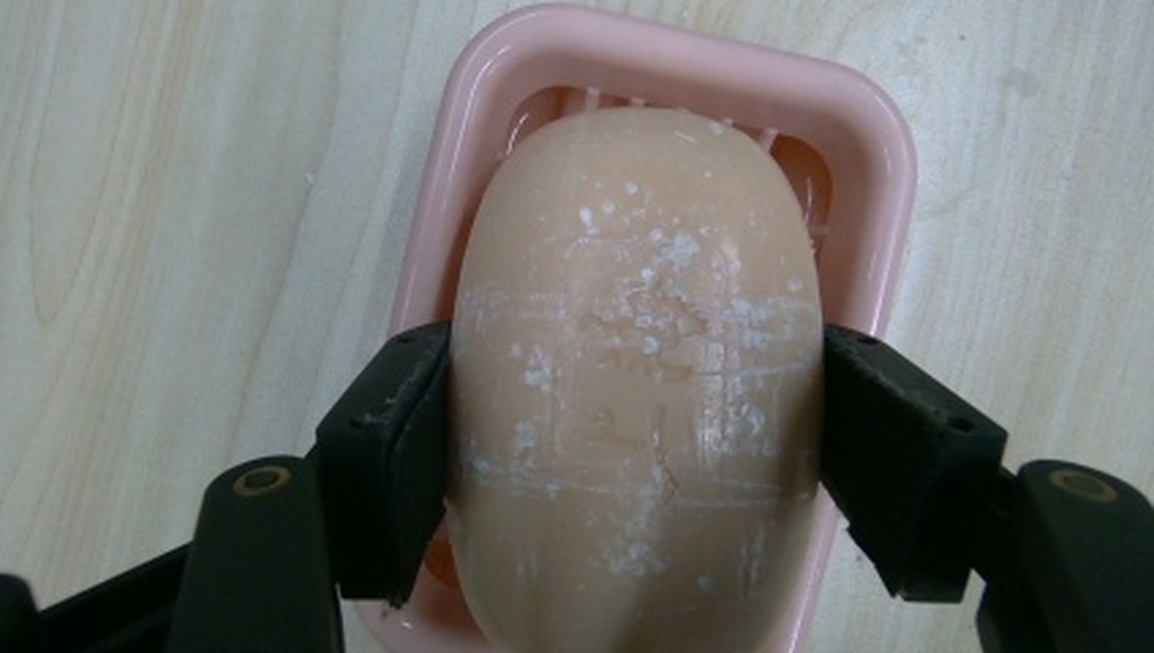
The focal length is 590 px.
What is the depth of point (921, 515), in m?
0.069
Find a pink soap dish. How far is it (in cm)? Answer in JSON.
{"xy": [562, 61], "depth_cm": 10.7}
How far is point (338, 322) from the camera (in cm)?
13.7
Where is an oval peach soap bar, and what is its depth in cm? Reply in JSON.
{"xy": [638, 319], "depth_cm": 7.6}
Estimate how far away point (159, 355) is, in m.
0.138
